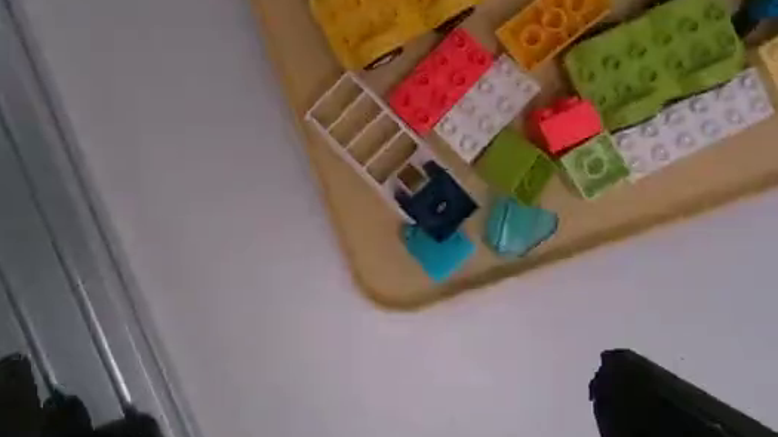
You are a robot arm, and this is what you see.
What's the approach-axis offset to the red block at (449, 70) from the fingertips? I need it in centimetres. Digits only. 27.4
Looking at the image, how far left or right of the fingertips is the long plastic block at (680, 51)? I need it in centimetres. right 21.1
What's the approach distance from the fingertips to the studded plastic block at (562, 14)? I need it in centimetres. Digits only. 27.1
lateral offset of the studded plastic block at (562, 14) from the gripper fingers? I need it in centimetres. right 14.2
